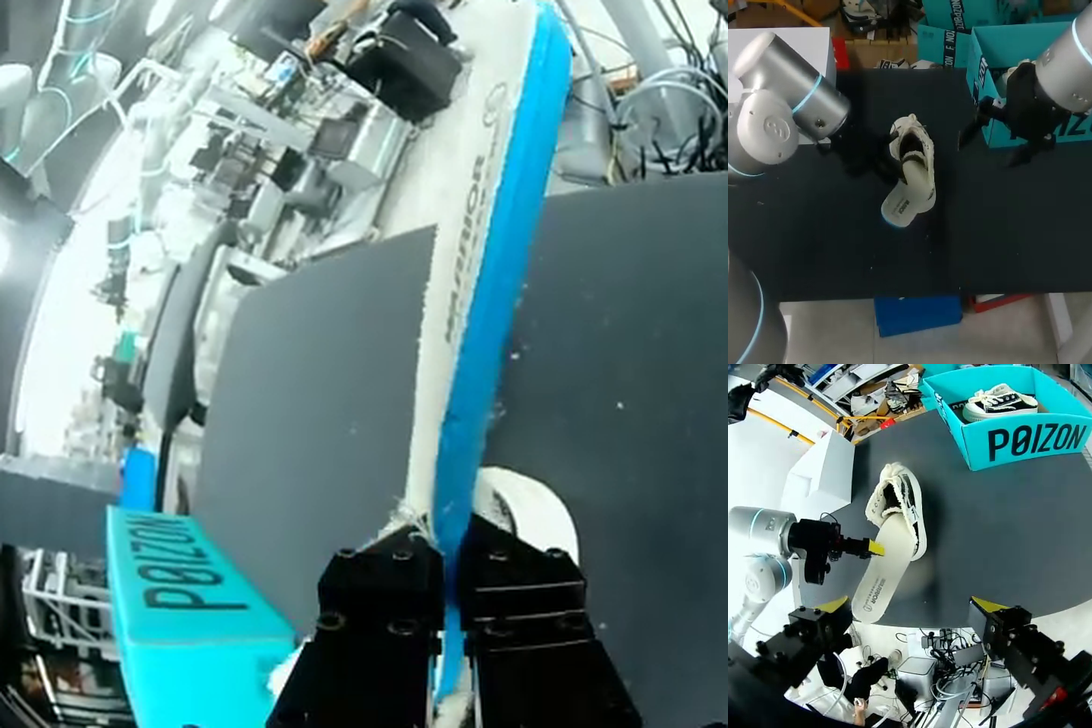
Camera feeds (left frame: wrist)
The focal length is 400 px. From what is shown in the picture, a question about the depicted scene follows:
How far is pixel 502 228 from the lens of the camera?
6.3cm

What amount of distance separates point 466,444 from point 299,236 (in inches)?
97.83

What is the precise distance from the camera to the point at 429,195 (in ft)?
5.327

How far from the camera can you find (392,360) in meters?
0.279

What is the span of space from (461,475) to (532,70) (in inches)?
3.29

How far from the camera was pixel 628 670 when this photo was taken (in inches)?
3.96

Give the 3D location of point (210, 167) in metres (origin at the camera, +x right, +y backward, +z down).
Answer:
(-1.463, -3.062, -1.727)

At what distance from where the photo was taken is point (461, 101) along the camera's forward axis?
1.702 meters

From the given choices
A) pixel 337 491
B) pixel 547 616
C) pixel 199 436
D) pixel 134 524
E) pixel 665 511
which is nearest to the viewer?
pixel 547 616

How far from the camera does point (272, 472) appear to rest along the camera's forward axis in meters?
0.385

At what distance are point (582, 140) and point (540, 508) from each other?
88.4cm

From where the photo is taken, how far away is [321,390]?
0.346 metres

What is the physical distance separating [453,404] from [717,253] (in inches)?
6.15

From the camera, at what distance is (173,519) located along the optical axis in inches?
21.77

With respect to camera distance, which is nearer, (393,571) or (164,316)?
(393,571)

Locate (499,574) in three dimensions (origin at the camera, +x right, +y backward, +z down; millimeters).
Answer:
(27, -72, 45)

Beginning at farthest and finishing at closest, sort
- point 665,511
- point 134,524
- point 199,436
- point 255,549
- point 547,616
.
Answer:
point 199,436 > point 134,524 > point 255,549 > point 665,511 > point 547,616

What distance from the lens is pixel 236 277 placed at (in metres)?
1.305

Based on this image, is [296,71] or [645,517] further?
[296,71]

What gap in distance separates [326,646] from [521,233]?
8.4cm

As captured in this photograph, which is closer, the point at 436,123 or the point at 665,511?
the point at 665,511

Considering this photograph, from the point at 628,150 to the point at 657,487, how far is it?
0.916 m

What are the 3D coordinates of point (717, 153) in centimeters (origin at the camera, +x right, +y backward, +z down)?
(78.7, -54.5, -52.8)
